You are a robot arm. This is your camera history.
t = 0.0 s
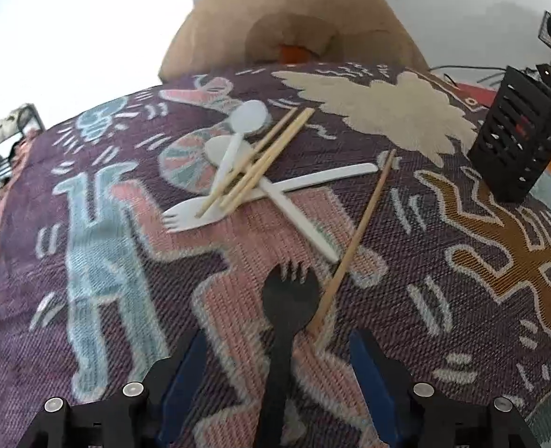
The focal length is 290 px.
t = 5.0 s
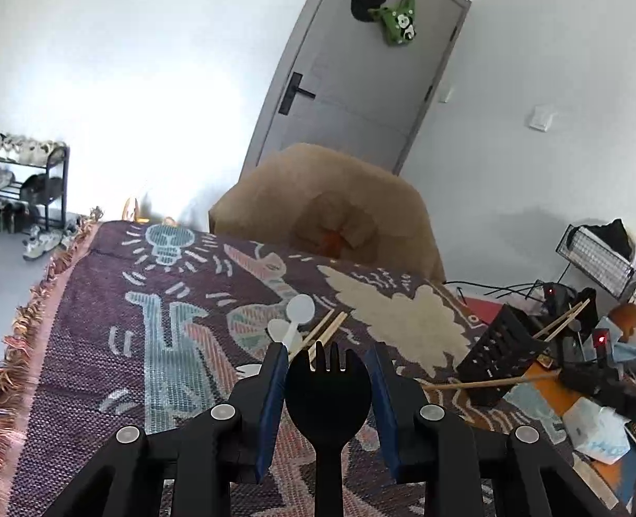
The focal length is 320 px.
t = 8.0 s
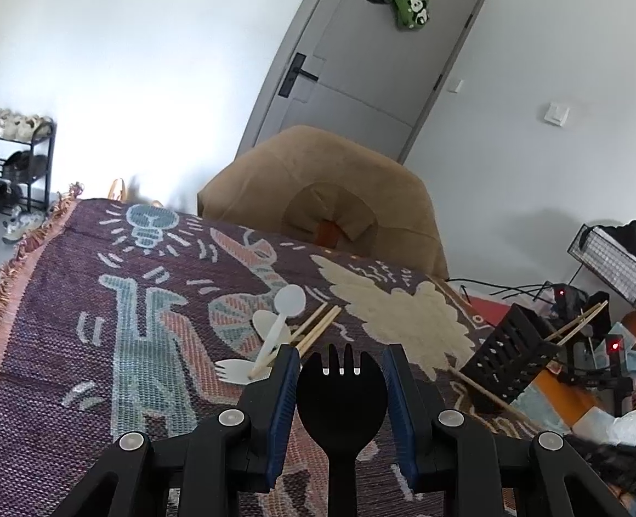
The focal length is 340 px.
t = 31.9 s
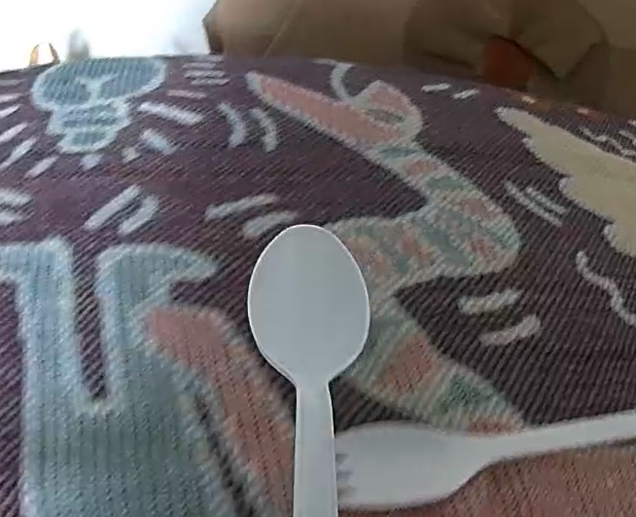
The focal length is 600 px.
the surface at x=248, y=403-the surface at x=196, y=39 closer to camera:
The surface at x=248, y=403.
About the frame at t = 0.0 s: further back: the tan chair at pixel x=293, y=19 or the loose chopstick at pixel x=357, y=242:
The tan chair.
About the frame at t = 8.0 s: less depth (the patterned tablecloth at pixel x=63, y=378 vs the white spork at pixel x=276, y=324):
The patterned tablecloth.
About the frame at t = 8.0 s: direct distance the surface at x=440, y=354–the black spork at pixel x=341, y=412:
38 cm.
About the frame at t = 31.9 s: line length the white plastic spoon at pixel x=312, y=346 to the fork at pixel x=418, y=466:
5 cm.
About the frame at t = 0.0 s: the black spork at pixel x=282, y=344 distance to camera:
14 cm.
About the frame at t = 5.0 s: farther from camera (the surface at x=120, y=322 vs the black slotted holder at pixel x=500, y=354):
The black slotted holder at pixel x=500, y=354.
